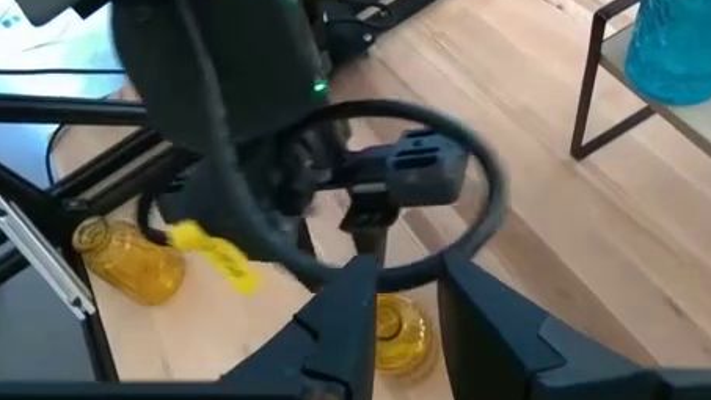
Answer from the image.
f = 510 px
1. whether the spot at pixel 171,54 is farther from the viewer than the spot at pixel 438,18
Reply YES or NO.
NO.
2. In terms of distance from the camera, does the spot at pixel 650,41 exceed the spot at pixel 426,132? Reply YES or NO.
YES.
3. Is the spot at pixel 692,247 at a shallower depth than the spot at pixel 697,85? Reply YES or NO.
NO.
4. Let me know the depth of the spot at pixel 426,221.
About 495 mm.
